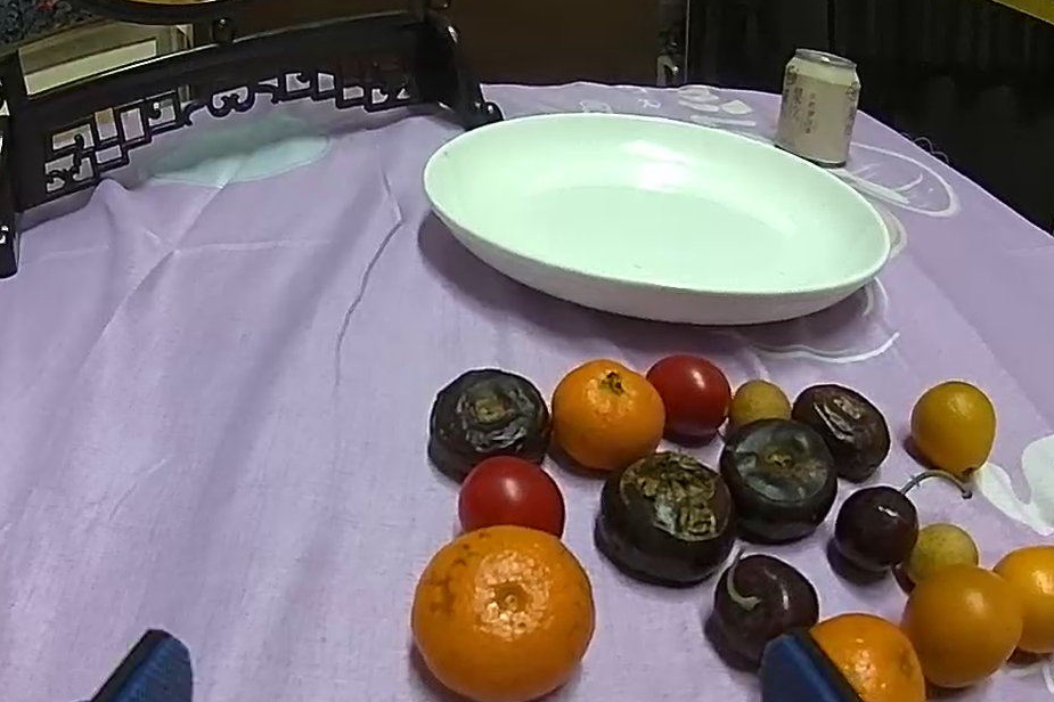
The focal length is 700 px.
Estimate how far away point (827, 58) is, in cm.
45.6
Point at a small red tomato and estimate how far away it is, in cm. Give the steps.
Location: (507, 489)
Edges: (461, 491), (562, 498)
Span in pixels = sqrt((562 - 461)**2 + (498 - 491)**2) = 101 px
Physical span ~ 2.9 cm
Depth = focal length * physical span / span in pixels = 700 * 2.9 / 101 = 20.1 cm
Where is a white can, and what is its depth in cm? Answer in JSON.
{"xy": [817, 114], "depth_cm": 47.1}
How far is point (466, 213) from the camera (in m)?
0.357
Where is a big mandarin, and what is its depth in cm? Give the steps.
Location: (501, 613)
Edges: (411, 615), (594, 615)
Span in pixels = 594 - 411 = 183 px
Physical span ~ 4.4 cm
Depth = focal length * physical span / span in pixels = 700 * 4.4 / 183 = 16.8 cm
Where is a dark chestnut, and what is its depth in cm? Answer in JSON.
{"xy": [849, 423], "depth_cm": 22.5}
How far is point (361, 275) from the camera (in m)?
0.336
